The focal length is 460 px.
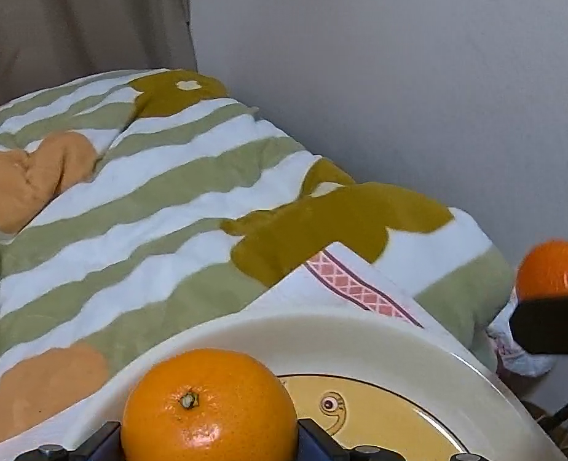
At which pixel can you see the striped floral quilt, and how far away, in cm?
(14,243), 54.9 cm

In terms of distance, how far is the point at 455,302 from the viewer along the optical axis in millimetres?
398

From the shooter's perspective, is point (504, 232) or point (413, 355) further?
point (504, 232)

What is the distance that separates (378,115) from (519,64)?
29.1 centimetres

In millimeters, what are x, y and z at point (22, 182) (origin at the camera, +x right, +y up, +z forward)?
(-378, 87, 601)

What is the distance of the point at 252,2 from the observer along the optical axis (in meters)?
0.896

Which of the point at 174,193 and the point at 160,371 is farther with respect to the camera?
the point at 174,193

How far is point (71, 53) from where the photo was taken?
1095 millimetres

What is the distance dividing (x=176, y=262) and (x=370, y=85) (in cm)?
50.0

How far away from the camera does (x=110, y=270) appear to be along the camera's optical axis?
0.496 metres

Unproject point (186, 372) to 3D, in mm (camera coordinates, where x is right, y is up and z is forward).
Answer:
(-29, -42, 130)

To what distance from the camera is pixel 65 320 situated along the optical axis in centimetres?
43.9

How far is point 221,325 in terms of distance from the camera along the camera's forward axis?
0.188 meters

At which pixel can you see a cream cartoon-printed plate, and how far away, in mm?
[383, 344], 193 mm

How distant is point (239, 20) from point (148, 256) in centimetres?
68.3

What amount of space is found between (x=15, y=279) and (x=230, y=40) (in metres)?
0.748

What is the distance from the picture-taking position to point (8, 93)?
102.1cm

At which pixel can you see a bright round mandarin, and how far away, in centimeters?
(209, 431), 11.5 centimeters

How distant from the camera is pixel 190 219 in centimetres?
56.6

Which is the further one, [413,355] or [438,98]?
[438,98]
